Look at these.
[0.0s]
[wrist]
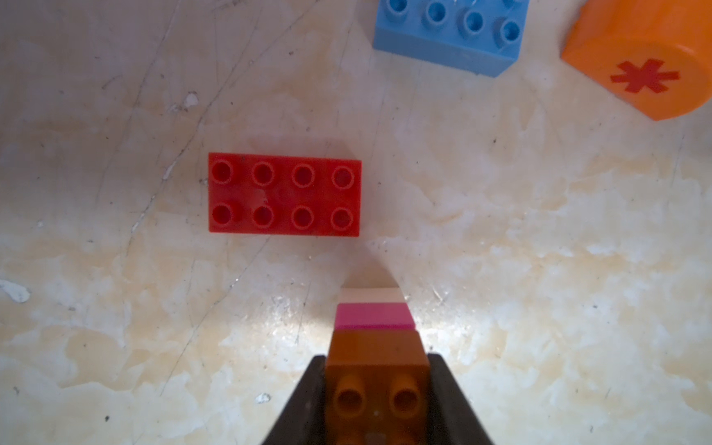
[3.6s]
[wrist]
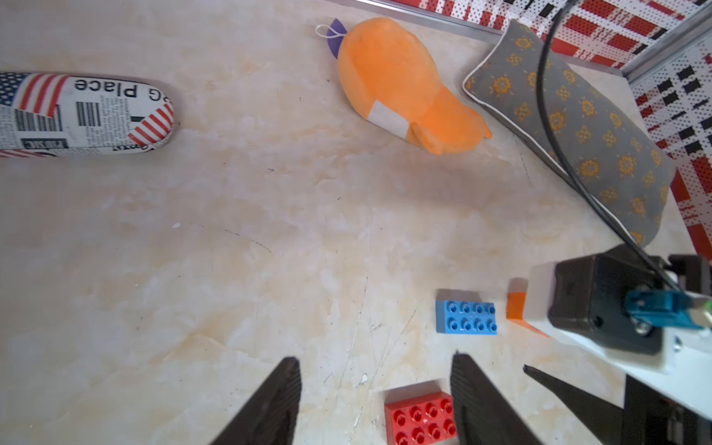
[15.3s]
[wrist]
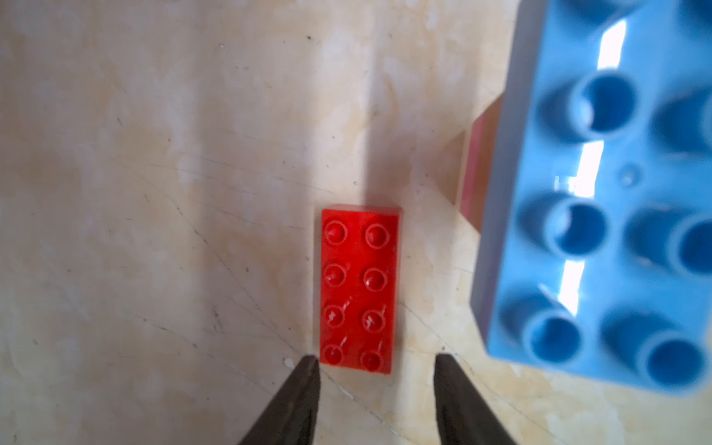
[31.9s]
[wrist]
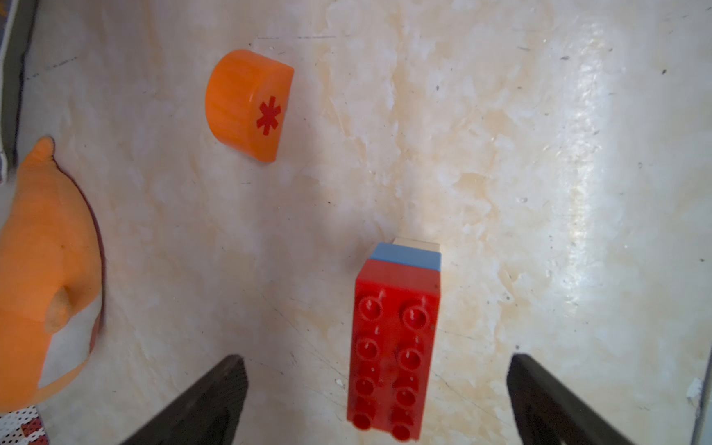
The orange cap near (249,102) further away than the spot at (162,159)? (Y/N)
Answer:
N
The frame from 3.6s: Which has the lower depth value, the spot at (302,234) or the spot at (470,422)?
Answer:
the spot at (470,422)
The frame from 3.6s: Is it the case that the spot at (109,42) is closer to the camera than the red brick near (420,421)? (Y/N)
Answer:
N
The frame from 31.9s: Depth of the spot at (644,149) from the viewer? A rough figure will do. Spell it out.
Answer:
fourteen centimetres
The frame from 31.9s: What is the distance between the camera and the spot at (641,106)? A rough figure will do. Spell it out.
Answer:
thirteen centimetres
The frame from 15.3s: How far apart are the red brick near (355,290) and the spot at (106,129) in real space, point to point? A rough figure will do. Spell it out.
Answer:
sixteen centimetres
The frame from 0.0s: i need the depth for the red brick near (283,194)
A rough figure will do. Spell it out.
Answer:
twelve centimetres
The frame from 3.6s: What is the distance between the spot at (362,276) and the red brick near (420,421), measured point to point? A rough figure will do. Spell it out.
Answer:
thirteen centimetres
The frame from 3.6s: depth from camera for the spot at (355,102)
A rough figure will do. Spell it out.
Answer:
thirty-one centimetres
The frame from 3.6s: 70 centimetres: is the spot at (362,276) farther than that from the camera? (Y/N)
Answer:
N
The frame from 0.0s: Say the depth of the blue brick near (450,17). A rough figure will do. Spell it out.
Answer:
eleven centimetres
